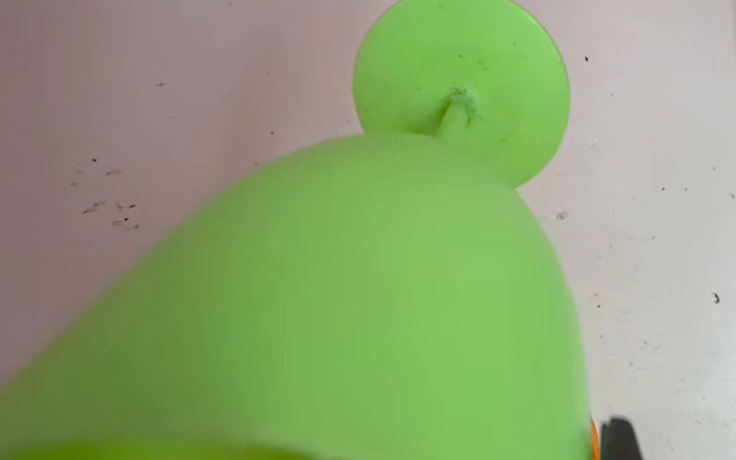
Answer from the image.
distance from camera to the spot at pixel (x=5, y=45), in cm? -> 65.2 centimetres
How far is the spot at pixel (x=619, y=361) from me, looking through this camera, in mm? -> 408 millimetres
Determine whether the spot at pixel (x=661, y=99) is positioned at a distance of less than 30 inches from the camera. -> yep
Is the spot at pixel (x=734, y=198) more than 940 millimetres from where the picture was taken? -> nope
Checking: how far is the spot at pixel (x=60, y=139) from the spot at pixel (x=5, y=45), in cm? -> 11.6 centimetres
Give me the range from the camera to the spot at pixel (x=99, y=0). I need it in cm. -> 63.6 centimetres
